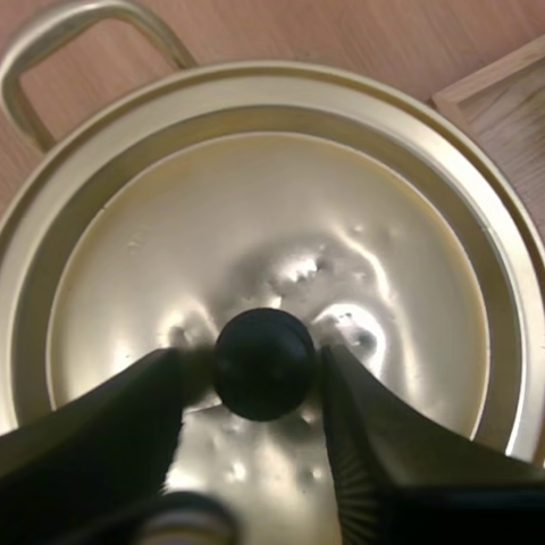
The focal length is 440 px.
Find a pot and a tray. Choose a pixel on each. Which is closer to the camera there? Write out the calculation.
Pot: pixel (299, 187), depth ~ 13.7 cm
Tray: pixel (518, 105), depth ~ 20.0 cm
Compare the depths: 13.7 < 20.0
Closer: pot
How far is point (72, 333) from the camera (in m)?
0.131
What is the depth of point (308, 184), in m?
0.137
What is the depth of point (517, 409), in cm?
12.6
